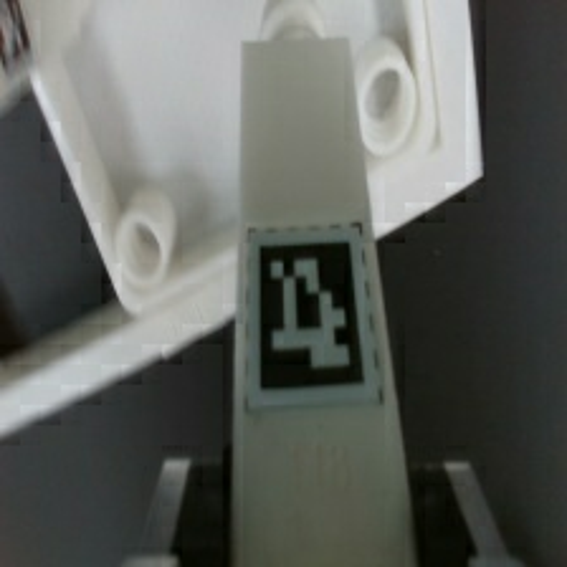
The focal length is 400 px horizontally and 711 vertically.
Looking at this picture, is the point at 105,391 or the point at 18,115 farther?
the point at 105,391

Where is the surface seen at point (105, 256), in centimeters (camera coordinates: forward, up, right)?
(27.2, 0.8, -12.4)

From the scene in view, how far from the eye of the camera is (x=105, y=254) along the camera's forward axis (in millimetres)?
272

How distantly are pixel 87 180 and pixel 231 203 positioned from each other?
9.3cm

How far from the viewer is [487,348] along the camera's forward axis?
0.32 m

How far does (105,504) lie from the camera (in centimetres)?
38.5

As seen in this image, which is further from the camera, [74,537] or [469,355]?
[74,537]

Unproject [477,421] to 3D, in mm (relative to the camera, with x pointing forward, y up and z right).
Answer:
(338, -68, 160)

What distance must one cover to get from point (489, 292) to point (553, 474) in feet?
0.45

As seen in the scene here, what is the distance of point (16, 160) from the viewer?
276mm

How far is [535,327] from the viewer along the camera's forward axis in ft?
1.01

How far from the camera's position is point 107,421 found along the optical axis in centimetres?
35.1

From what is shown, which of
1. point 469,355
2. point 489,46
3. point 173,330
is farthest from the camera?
point 469,355

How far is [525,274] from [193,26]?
251 mm

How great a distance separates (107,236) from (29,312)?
0.10 meters

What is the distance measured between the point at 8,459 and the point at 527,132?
1.490 ft

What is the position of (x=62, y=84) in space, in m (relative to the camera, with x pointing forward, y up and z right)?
(0.251, 0.068, -0.141)

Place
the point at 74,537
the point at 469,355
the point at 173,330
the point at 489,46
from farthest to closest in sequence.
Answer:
the point at 74,537
the point at 469,355
the point at 173,330
the point at 489,46

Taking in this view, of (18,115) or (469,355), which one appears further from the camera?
(469,355)

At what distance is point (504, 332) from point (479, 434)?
61 mm

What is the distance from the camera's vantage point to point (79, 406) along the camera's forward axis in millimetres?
346

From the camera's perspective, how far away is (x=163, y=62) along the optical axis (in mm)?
252

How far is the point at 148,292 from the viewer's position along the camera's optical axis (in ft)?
0.92
